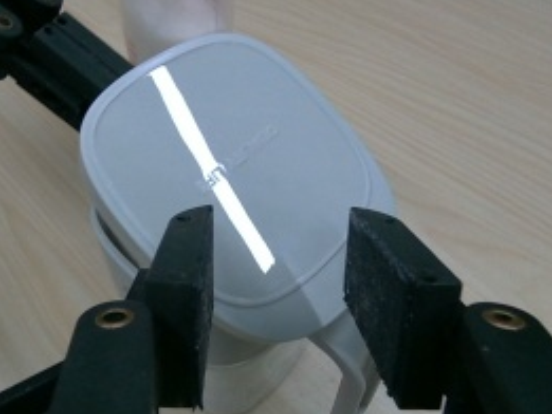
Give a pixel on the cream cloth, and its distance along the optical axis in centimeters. I can't answer that: there isn't a cream cloth in the photo.
